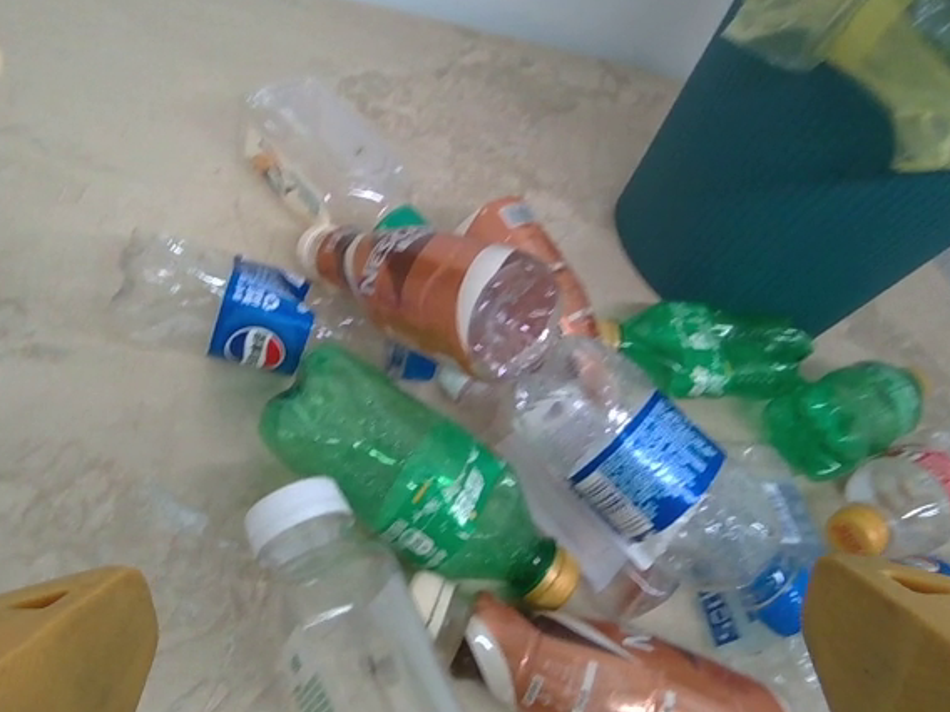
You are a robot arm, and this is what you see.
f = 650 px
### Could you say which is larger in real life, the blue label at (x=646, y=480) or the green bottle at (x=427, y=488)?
The green bottle.

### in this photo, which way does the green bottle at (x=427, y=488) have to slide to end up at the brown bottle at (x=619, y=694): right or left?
Right.

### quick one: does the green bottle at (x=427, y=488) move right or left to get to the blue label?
Right.

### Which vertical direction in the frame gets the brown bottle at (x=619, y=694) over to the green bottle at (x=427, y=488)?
Up.

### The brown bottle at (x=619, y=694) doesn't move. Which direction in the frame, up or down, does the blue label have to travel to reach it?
Down.

